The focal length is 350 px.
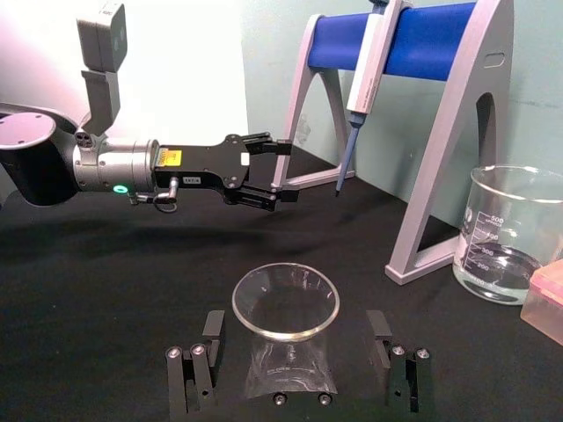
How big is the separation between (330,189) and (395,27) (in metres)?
0.29

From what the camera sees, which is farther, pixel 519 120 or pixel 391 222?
pixel 391 222

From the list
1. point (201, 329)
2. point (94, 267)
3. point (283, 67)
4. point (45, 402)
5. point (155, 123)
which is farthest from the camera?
point (155, 123)

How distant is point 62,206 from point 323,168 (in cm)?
48.0

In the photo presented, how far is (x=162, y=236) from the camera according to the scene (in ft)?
1.56

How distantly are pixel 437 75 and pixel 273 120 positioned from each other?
2.079ft

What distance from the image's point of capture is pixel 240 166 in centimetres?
36.0

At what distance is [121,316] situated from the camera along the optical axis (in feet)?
1.12

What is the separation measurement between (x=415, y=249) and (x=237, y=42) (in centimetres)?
85.5

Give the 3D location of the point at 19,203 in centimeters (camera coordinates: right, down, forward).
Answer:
(-45.0, -1.4, 59.5)

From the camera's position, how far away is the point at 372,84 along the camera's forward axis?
15.18 inches

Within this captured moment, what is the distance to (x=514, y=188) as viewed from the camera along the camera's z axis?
14.25 inches

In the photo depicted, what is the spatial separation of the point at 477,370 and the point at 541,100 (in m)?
0.28

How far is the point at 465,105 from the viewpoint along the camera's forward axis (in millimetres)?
311

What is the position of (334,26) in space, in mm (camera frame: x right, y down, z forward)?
(75, -252, 470)

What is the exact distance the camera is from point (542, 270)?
0.998ft

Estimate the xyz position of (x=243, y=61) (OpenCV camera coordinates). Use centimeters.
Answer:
(-10.6, -43.7, 101.0)

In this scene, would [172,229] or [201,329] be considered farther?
[172,229]

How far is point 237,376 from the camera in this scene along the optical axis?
0.28 m

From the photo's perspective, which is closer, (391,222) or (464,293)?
(464,293)

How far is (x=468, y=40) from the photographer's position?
29.8 cm

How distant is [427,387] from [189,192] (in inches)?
21.00

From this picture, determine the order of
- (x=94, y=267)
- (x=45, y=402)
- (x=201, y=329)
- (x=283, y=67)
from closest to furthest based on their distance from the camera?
1. (x=45, y=402)
2. (x=201, y=329)
3. (x=94, y=267)
4. (x=283, y=67)
